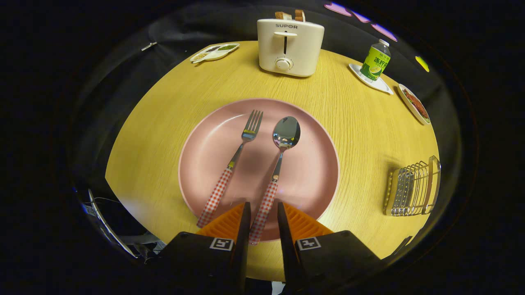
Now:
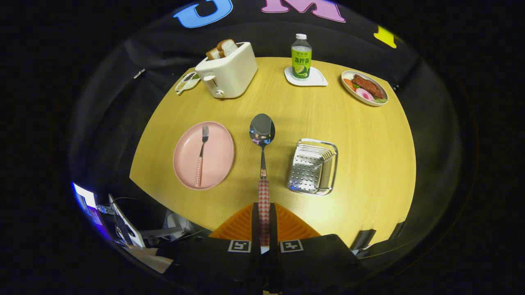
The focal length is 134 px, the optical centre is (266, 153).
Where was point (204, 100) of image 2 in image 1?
[242, 73]
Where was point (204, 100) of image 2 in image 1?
[241, 73]
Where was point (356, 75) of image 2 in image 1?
[405, 90]
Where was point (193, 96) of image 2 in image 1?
[221, 67]
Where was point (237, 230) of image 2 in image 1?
on the gripper
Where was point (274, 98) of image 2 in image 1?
[353, 92]
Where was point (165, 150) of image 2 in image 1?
[161, 144]
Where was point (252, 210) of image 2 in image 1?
on the gripper
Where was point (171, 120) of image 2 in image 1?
[179, 95]
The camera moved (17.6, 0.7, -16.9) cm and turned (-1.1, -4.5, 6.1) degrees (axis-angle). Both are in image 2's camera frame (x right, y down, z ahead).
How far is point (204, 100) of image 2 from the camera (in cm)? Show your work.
In image 1: (241, 73)
Lens distortion: too large to triangulate
Depth: about 43.5 cm
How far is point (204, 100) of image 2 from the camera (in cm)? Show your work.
In image 1: (241, 73)
Lens distortion: too large to triangulate
Depth: about 43.6 cm
